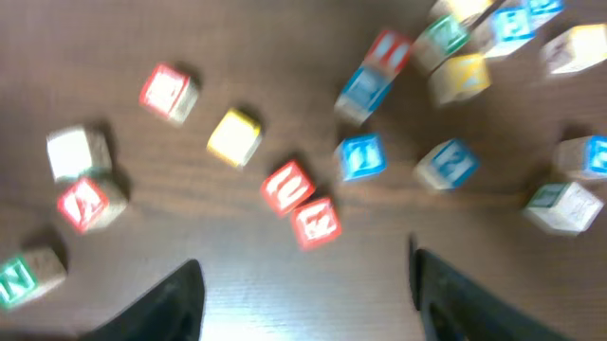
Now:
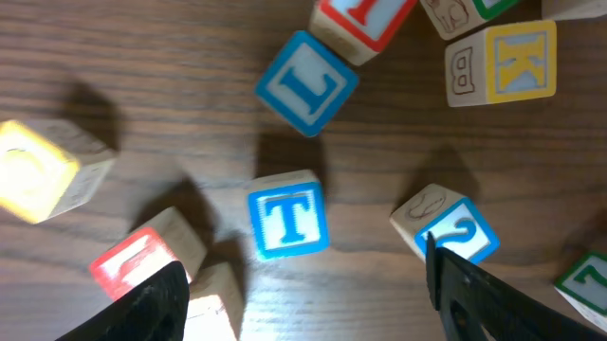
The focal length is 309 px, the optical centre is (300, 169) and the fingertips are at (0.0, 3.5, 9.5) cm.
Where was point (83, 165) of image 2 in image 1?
[259, 134]
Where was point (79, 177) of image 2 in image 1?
[255, 141]
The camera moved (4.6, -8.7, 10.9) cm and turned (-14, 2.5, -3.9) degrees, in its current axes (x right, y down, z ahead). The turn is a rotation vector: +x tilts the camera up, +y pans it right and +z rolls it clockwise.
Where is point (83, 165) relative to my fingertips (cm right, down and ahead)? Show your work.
Same point in image 1: (259, 134)
Lens distortion: small
Corrected for the turn = (259, 134) rotated by (14, -2.5, 3.9) degrees = (248, 50)
Shift in x = 248 - 83 = 165 px
Pixels from centre = 248 - 300 = -52 px
Depth = (focal length × move right - pixels from centre × move ahead) / shift = (309 × 4.6 - (-52) × 10.9) / 165 = (1421.4 - (-566.8)) / 165 = 1988.2 / 165 = 12.0 cm
Right of the camera = (x - centre x) × depth / focal length = (83 - 300) × 12.0 / 309 = -8.4 cm
Down from the camera = (y - centre y) × depth / focal length = (165 - 169) × 12.0 / 309 = -0.2 cm
From the fingertips = (right, down, depth) - fingertips = (-8.4, -0.2, 12.0) - (0.0, 3.5, 9.5) = (-8.4, -3.7, 2.5) cm
Between the fingers? no
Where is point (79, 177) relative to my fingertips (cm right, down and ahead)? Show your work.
Same point in image 1: (255, 141)
Lens distortion: small
Corrected for the turn = (255, 141) rotated by (14, -2.5, 3.9) degrees = (243, 57)
Shift in x = 243 - 79 = 164 px
Pixels from centre = 243 - 300 = -57 px
Depth = (focal length × move right - pixels from centre × move ahead) / shift = (309 × 4.6 - (-57) × 10.9) / 164 = (1421.4 - (-621.3)) / 164 = 2042.7 / 164 = 12.5 cm
Right of the camera = (x - centre x) × depth / focal length = (79 - 300) × 12.5 / 309 = -8.9 cm
Down from the camera = (y - centre y) × depth / focal length = (177 - 169) × 12.5 / 309 = 0.3 cm
From the fingertips = (right, down, depth) - fingertips = (-8.9, 0.3, 12.5) - (0.0, 3.5, 9.5) = (-8.9, -3.2, 3.0) cm
Between the fingers? no
